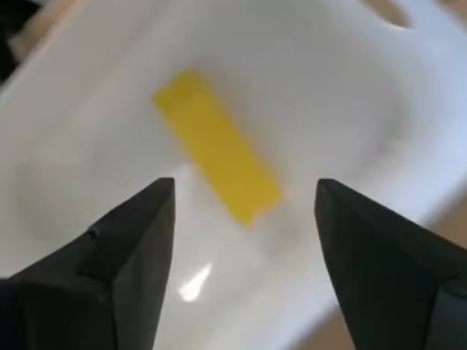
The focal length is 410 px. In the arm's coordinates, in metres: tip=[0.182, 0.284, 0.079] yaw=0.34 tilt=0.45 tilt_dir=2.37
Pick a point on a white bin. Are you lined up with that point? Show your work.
White bin: at (369, 102)
Where the gripper would land: (276, 176)
Error right in the image ≈ 0.044 m
Error up in the image ≈ 0.034 m
Image right, in the arm's axes = (cos(yaw), sin(yaw)) = (cos(0.34), sin(0.34)) = (0.943, 0.333)
Image up, in the arm's axes = (-sin(yaw), cos(yaw)) = (-0.333, 0.943)
Move = error right × image right + error up × image up = 0.044 × (0.943, 0.333) + 0.034 × (-0.333, 0.943) = (0.030, 0.047) m
Goal = tip + move = (0.182, 0.284) + (0.030, 0.047) = (0.212, 0.331) m
Distance to move = √(0.030² + 0.047²) = 0.056 m
Lined up (within 0.02 m)? 0.056 ≥ 0.02, so no
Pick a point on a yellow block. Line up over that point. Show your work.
Yellow block: at (216, 144)
Where the gripper would land: (276, 176)
Error right in the image ≈ -0.029 m
Error up in the image ≈ 0.015 m
Image right, in the arm's axes = (cos(yaw), sin(yaw)) = (cos(0.34), sin(0.34)) = (0.943, 0.333)
Image up, in the arm's axes = (-sin(yaw), cos(yaw)) = (-0.333, 0.943)
Move = error right × image right + error up × image up = -0.029 × (0.943, 0.333) + 0.015 × (-0.333, 0.943) = (-0.032, 0.004) m
Goal = tip + move = (0.182, 0.284) + (-0.032, 0.004) = (0.150, 0.288) m
Distance to move = √((-0.032)² + 0.004²) = 0.032 m
Lined up before the move (within 0.02 m)? 0.032 ≥ 0.02, so no
